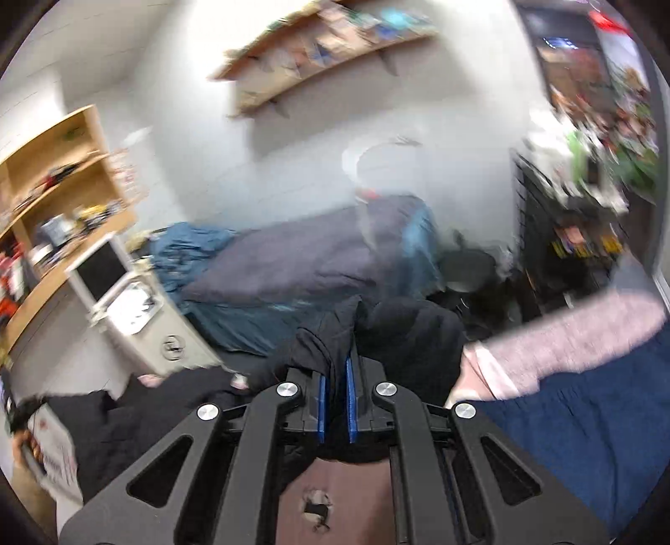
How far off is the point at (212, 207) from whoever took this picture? 199.9 cm
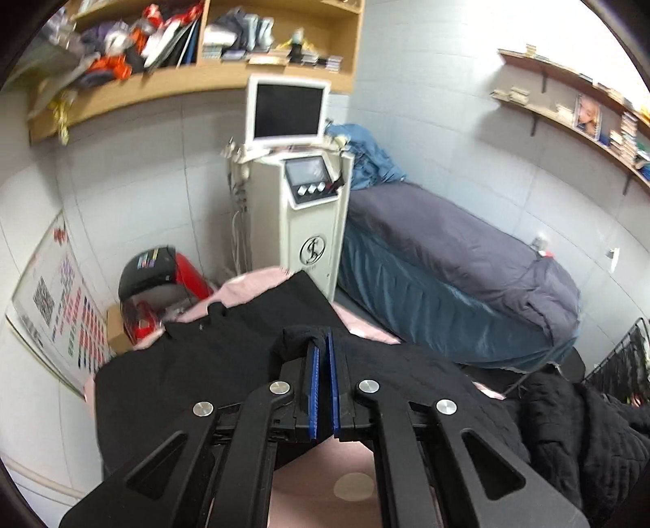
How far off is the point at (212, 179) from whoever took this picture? 118.6 cm
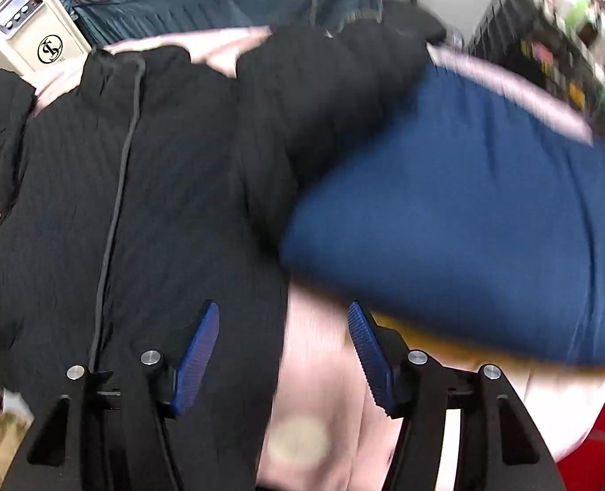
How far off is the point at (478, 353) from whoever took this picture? 19.4 cm
